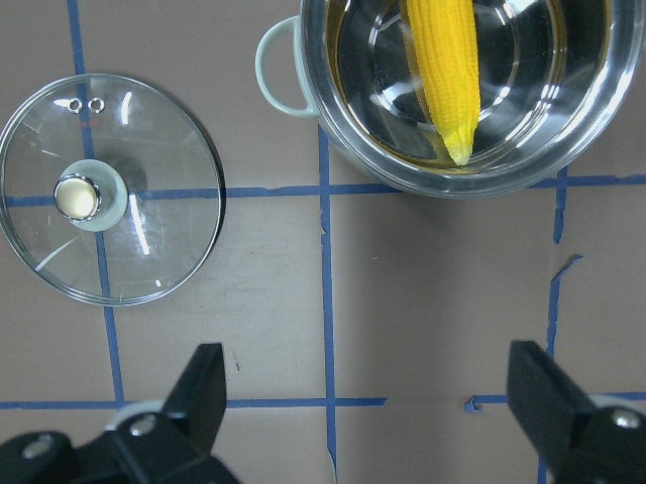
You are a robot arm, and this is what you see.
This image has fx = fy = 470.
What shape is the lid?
Round, like a disc
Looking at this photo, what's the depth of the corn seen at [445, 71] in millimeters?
It's about 371 mm away.
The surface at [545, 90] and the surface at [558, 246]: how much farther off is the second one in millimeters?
The surface at [558, 246] is farther by 95 mm.
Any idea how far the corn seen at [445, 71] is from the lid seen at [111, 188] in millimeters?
Somewhere around 324 mm.
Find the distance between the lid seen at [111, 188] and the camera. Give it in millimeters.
That's 456 mm.
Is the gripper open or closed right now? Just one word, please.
Open
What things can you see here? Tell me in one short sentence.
I can see a metal pot with corn in it, a glass lid, blue tape lines on the surface, and two dark gripper fingers.
